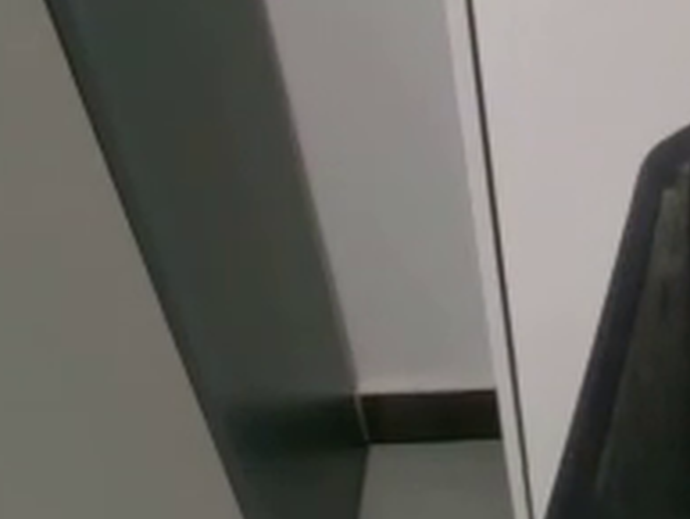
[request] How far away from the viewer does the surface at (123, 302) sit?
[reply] 0.699 m.
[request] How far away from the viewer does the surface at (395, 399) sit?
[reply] 1.141 m.
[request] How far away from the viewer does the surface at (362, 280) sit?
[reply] 1.043 m.
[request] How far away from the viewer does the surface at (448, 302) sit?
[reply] 1.054 m.
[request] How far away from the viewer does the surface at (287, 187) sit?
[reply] 0.913 m.
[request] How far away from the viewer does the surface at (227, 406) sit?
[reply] 0.780 m.
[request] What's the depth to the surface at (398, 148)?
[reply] 0.939 m.
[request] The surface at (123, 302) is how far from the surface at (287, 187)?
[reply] 0.241 m.
